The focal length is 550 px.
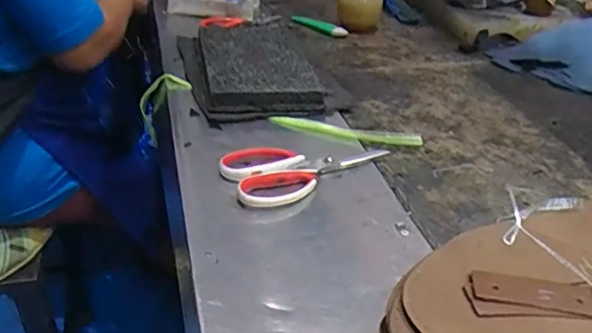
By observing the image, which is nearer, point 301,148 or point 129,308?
point 301,148

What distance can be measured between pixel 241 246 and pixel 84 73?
0.434m

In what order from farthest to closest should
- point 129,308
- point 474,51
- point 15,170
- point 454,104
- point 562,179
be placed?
point 129,308
point 474,51
point 454,104
point 15,170
point 562,179

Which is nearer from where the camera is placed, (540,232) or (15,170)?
(540,232)

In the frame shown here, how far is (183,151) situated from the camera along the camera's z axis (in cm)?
68.0

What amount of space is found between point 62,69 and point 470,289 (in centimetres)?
63.0

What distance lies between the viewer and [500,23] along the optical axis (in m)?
1.142

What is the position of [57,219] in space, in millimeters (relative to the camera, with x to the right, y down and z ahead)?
(-389, 86, 904)

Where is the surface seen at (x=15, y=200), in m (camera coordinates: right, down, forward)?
(-0.419, 0.051, 0.828)

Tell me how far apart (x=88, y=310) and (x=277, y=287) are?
1.103 metres

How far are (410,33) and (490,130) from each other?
40.5 cm

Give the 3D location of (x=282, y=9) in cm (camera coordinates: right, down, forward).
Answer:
(-3.0, -34.4, 121.3)

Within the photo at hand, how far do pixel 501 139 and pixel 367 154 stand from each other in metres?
0.209

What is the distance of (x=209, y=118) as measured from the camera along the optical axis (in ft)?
2.462

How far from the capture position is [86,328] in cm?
141.5

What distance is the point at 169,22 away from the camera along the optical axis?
1.058 meters

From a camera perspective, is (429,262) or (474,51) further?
(474,51)

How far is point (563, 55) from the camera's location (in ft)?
3.361

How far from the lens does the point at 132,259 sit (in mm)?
1445

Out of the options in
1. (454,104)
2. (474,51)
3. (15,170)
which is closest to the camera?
(15,170)

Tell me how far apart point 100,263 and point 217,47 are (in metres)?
0.807

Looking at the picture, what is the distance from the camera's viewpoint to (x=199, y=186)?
0.619 m

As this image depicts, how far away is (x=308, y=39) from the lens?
1.050 meters
